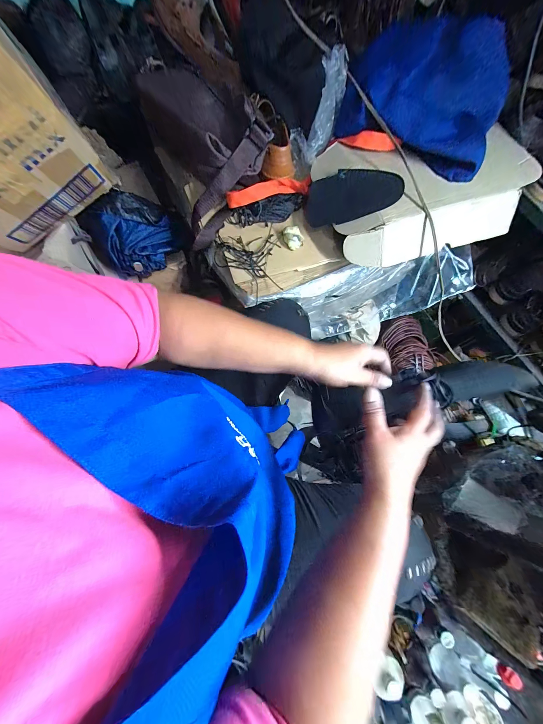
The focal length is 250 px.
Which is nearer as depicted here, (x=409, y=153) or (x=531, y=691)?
(x=409, y=153)

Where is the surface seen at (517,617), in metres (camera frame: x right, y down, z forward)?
(0.427, 0.443, 0.425)

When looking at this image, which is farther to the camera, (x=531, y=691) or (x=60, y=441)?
(x=531, y=691)

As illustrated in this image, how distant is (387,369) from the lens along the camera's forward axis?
1.141ft

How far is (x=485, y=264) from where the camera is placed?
0.647m

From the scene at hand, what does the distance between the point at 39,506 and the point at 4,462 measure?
3.0cm

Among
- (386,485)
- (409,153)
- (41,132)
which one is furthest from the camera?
(409,153)

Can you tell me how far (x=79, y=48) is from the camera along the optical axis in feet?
1.756

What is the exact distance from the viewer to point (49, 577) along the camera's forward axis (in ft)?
0.414

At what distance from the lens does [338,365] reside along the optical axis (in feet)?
1.028

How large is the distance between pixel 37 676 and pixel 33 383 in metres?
0.145

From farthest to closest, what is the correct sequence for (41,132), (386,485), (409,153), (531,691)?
(531,691) > (409,153) > (41,132) > (386,485)

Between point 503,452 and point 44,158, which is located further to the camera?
point 503,452

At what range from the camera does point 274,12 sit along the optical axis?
433mm

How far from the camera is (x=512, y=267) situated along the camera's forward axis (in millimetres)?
615

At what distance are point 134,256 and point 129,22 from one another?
50.4 cm

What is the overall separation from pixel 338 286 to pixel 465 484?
0.461 meters

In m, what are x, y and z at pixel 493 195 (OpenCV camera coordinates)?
(0.375, -0.281, 0.415)

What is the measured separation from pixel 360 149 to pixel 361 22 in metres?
0.339

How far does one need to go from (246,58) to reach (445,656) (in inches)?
54.49

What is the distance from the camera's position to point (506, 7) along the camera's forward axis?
449 millimetres

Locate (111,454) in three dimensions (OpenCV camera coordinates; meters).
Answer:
(-0.108, 0.063, 0.166)

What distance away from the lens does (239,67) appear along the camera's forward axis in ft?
1.654
